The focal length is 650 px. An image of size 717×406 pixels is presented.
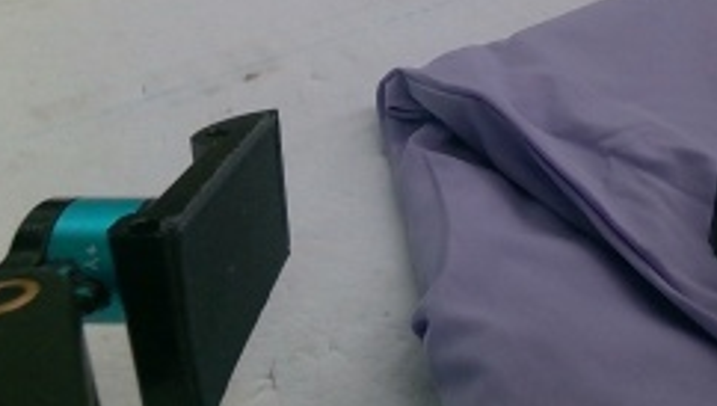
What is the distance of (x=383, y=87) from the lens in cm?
17.9

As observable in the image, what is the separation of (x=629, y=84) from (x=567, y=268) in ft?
0.260

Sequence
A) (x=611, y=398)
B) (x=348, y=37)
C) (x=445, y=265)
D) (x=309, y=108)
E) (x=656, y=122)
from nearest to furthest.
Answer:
(x=611, y=398)
(x=445, y=265)
(x=656, y=122)
(x=309, y=108)
(x=348, y=37)

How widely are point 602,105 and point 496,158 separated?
0.036 metres

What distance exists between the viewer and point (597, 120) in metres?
0.163

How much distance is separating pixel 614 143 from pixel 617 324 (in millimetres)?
54

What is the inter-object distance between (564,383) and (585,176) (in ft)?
0.199

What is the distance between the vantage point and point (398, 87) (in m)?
0.176

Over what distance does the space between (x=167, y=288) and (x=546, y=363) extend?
0.221 feet

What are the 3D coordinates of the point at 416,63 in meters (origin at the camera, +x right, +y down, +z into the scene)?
(0.019, -0.045, 0.205)

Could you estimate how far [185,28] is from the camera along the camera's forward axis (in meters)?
0.209

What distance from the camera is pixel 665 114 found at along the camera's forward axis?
17.6cm

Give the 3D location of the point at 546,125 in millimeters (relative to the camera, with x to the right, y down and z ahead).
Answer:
(50, -20, 164)

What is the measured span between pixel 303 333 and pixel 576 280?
0.195 feet

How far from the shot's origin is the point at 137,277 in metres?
0.074

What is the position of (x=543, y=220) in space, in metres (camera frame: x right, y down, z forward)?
(0.045, 0.004, 0.153)

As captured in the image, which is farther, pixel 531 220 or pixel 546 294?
pixel 531 220

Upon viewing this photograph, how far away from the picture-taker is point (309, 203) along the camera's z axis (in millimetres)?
167

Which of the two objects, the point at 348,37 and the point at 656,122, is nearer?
the point at 656,122

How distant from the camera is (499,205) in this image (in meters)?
0.156

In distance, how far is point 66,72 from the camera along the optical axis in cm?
19.3

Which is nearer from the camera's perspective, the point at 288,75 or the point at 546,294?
the point at 546,294

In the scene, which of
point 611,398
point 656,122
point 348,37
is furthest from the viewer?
point 348,37
